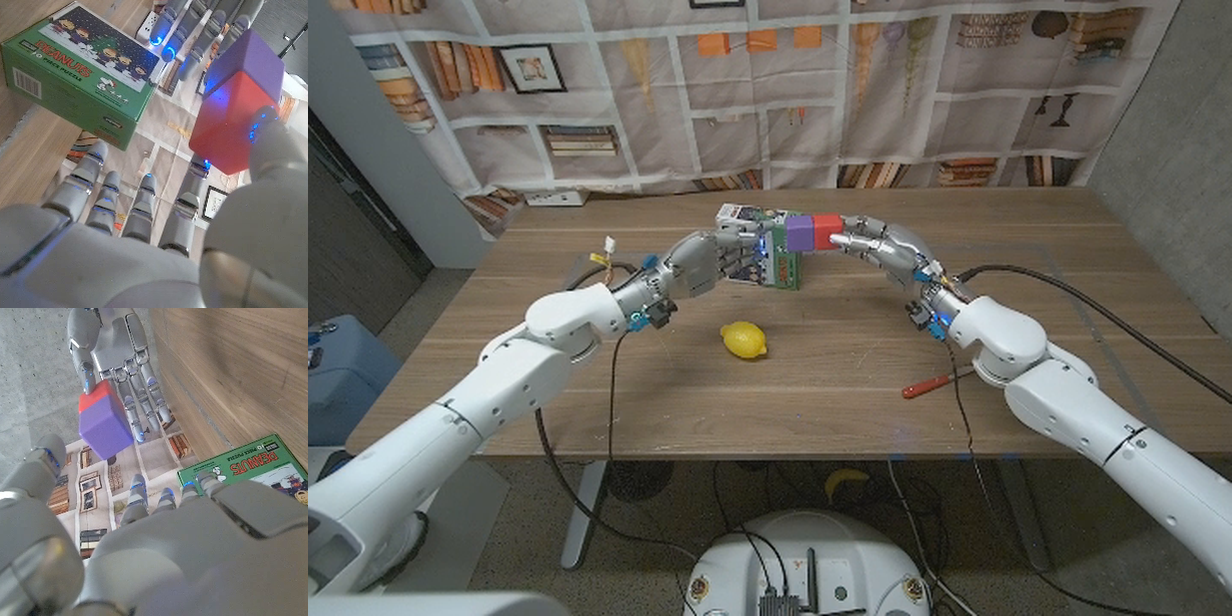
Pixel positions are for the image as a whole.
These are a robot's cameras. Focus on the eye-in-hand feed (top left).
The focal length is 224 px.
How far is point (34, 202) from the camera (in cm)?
51.1
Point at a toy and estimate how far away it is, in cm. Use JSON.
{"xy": [238, 87], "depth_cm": 13.2}
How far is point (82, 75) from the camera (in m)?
0.251
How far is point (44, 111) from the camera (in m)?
0.374
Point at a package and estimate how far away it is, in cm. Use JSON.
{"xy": [81, 69], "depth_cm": 25.5}
